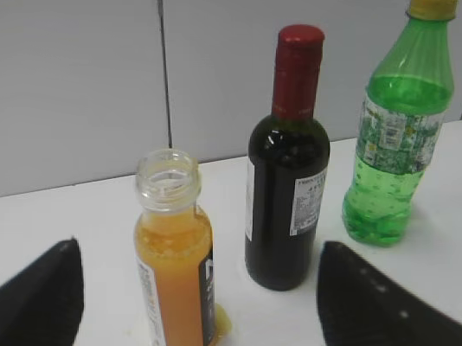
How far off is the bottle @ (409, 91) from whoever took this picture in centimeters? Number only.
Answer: 32.0
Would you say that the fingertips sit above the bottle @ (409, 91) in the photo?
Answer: no
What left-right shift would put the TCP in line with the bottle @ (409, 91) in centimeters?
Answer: right 15.9
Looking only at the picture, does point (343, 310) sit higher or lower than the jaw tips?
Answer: lower
